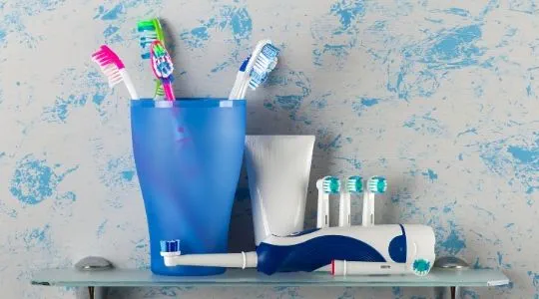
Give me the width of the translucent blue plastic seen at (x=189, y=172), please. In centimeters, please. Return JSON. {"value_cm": 8.1}
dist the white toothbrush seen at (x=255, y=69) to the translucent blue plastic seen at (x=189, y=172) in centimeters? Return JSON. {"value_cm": 9.8}
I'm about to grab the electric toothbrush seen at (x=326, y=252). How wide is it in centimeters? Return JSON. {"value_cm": 3.3}
